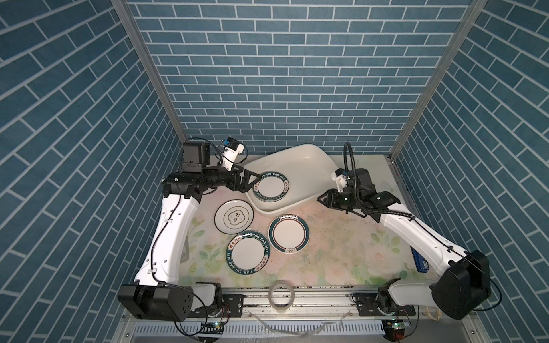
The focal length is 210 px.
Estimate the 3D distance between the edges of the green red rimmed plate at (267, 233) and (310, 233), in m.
0.186
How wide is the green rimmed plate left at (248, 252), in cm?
17.5
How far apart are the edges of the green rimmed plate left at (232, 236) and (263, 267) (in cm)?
18.0
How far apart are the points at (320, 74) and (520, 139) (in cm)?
68.6
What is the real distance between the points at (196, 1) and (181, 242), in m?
0.784
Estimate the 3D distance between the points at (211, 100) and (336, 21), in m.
0.617
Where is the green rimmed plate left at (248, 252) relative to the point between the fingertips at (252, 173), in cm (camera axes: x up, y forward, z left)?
-32.3, 16.2, 4.2
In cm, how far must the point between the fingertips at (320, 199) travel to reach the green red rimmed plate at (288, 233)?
23.3
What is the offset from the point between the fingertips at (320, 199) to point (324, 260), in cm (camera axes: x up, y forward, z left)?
-25.6, 5.1, -2.4
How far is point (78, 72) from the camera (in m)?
0.575
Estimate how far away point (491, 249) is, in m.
0.682
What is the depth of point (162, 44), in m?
0.811
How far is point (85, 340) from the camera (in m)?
0.595
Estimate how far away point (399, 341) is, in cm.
69.0
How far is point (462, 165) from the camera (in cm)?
78.7
